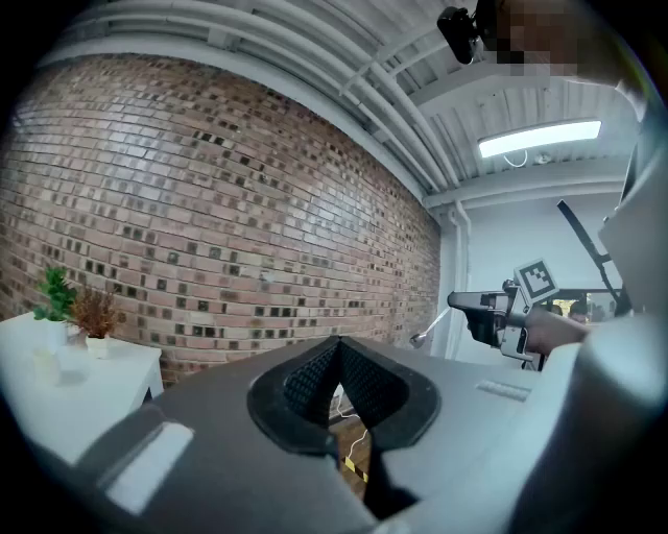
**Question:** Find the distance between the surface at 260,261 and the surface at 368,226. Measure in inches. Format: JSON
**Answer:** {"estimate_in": 33.4}

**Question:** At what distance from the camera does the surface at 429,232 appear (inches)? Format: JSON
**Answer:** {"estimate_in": 81.6}

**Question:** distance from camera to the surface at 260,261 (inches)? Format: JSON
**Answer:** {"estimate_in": 28.4}

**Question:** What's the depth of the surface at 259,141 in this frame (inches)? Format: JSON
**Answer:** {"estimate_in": 27.1}

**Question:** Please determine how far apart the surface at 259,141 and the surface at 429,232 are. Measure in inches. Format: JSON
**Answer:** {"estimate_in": 89.1}

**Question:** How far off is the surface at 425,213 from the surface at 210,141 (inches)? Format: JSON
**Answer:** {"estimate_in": 94.0}

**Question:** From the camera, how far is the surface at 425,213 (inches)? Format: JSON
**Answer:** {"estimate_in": 78.7}

